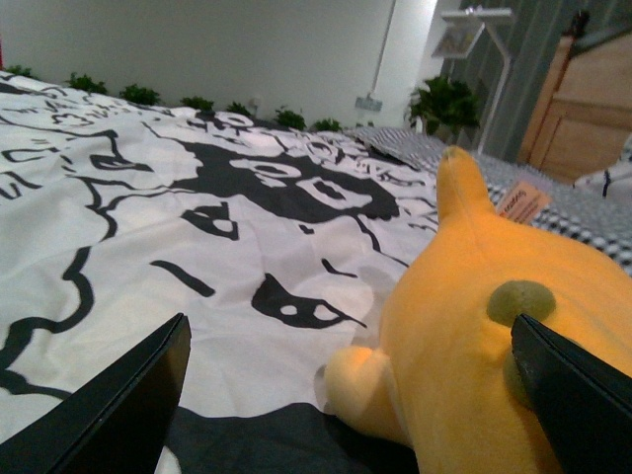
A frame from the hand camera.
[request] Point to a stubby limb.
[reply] [356, 380]
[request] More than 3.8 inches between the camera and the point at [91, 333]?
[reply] Yes
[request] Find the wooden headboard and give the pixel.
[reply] [584, 109]
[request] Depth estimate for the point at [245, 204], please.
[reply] 17.6 inches
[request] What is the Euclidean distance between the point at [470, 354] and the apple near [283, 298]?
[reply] Apple not found
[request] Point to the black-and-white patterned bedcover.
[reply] [148, 227]
